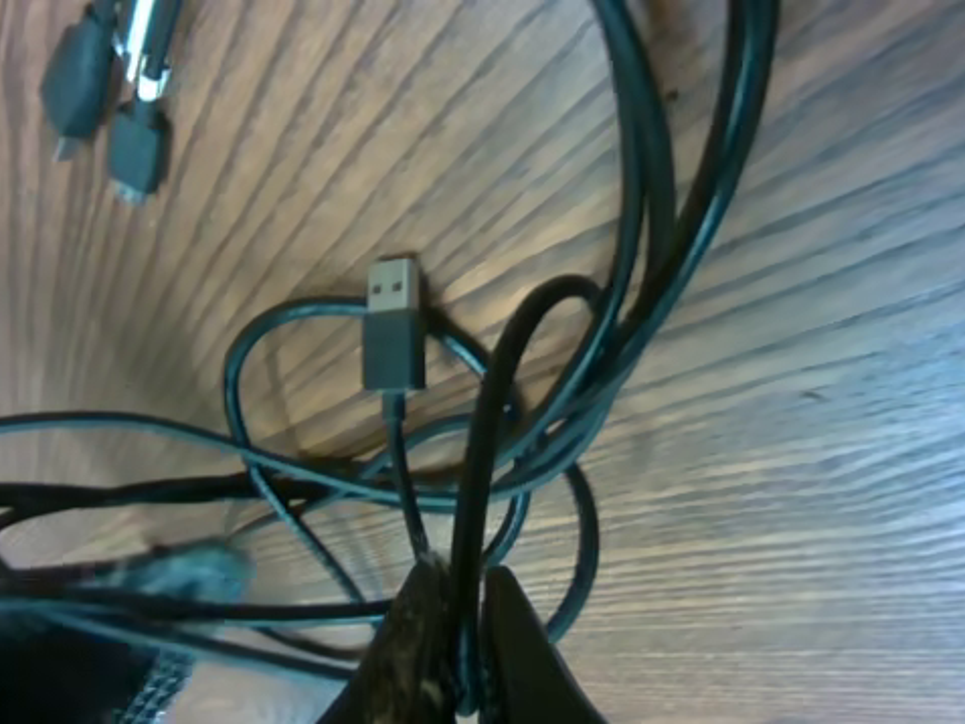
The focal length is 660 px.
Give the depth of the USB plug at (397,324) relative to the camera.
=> It's about 151 millimeters away.
